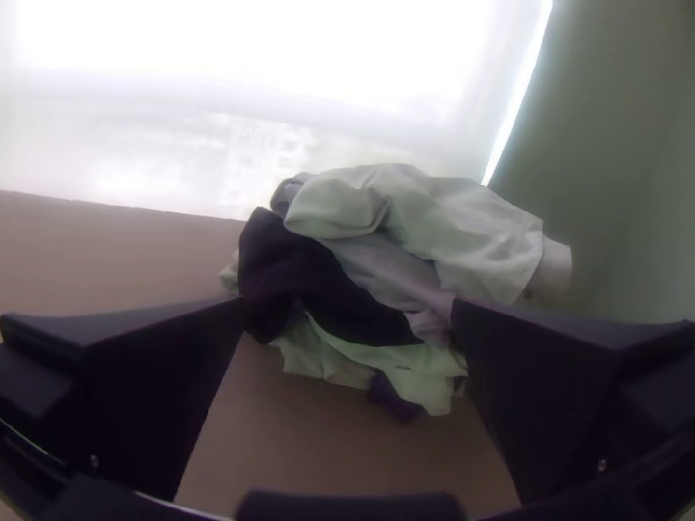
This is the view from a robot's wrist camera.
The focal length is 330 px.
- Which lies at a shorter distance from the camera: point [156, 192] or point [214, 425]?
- Point [214, 425].
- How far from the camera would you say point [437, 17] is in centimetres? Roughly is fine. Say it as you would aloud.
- Fifty centimetres.
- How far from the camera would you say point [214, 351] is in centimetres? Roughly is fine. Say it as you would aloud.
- Nine centimetres.
